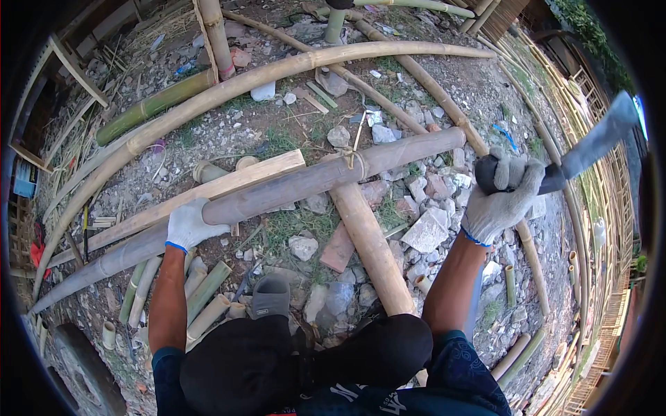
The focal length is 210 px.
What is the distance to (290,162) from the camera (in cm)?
52.1

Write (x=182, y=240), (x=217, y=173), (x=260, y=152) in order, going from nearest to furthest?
(x=182, y=240)
(x=217, y=173)
(x=260, y=152)

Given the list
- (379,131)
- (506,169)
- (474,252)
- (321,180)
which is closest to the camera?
(506,169)

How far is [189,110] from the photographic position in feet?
1.657

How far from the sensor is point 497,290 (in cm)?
63.6

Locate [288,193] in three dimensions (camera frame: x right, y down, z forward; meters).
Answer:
(-0.095, -0.027, 0.485)

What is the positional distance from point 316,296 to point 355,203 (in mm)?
291

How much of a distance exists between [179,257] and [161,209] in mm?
219

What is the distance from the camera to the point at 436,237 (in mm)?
641

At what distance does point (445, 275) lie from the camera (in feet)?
0.982

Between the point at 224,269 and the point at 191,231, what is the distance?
167mm

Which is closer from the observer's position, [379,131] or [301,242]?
[301,242]

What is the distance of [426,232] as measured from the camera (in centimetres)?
64.1

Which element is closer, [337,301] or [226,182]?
[226,182]

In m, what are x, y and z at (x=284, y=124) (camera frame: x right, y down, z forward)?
(-0.154, -0.270, 0.670)

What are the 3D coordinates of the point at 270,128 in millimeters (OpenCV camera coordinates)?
(-192, -247, 644)

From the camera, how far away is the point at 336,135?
0.654 meters

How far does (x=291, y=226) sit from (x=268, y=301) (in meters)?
0.226

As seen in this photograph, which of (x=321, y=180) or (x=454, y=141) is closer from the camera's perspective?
(x=321, y=180)

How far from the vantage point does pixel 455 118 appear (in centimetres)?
72.1

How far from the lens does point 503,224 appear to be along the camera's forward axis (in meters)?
0.206

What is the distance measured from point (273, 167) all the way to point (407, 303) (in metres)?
0.519

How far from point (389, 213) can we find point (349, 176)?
225 mm
